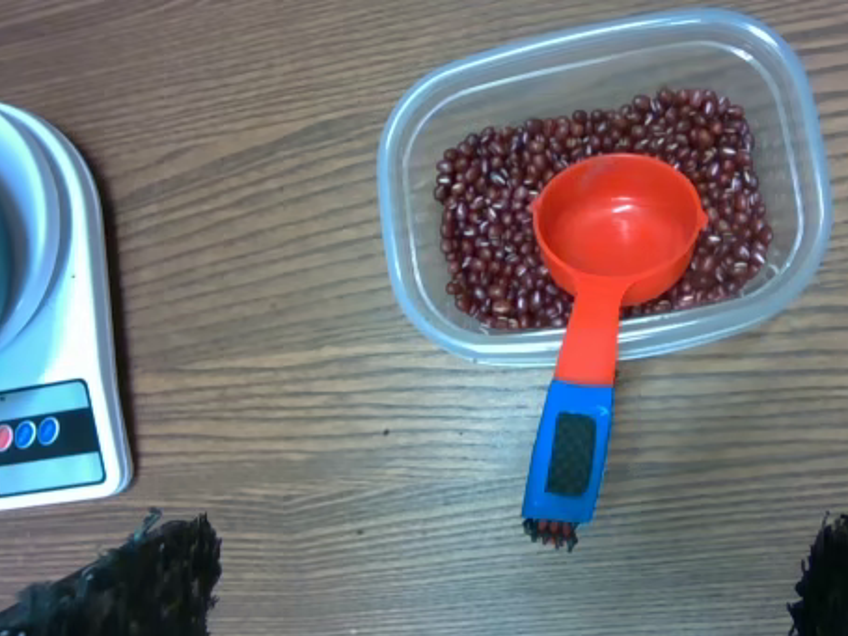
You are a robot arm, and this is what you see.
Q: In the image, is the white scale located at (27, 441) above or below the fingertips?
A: Above.
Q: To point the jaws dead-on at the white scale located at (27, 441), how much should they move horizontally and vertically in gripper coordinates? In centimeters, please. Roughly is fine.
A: 26cm left, 11cm down.
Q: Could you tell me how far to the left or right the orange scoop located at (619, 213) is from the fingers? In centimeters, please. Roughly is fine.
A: 4cm right.
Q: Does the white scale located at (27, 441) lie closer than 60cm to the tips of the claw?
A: Yes.
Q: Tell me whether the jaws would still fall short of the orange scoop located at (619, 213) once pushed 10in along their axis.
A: No.
